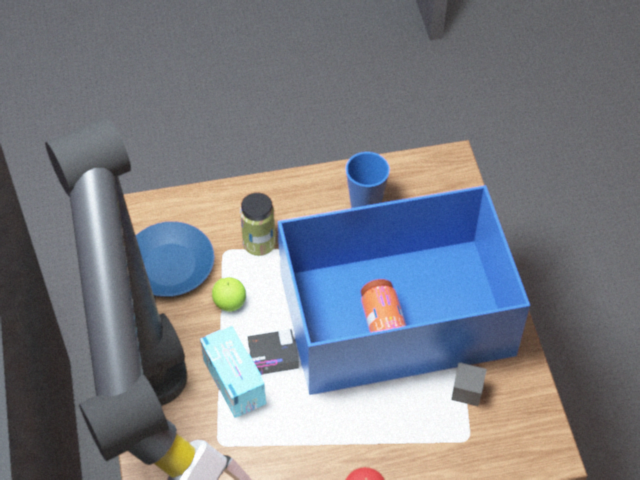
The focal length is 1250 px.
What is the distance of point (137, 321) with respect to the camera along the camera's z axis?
6.682 feet

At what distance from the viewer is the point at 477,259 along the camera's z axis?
7.743 ft

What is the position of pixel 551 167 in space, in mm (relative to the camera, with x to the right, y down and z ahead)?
(603, -189, 3265)

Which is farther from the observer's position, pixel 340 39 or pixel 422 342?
pixel 340 39

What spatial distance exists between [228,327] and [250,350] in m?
0.06

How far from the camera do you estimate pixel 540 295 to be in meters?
3.04

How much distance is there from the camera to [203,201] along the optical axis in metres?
2.44

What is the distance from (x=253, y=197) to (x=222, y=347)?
0.29 metres

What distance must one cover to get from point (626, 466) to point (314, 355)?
3.364 ft

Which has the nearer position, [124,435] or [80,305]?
[124,435]

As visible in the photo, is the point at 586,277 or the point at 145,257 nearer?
the point at 145,257

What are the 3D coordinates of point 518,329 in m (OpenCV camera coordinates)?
(0.342, 0.154, 2.164)

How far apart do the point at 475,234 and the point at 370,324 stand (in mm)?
295

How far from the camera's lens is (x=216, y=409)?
2.18m

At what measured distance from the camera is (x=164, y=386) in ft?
7.11

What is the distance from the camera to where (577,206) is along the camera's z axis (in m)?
3.19

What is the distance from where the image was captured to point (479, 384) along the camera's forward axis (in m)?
2.15

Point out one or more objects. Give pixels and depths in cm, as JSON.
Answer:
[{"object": "jar", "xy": [258, 224], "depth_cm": 227.6}, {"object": "block", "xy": [468, 384], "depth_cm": 215.4}]
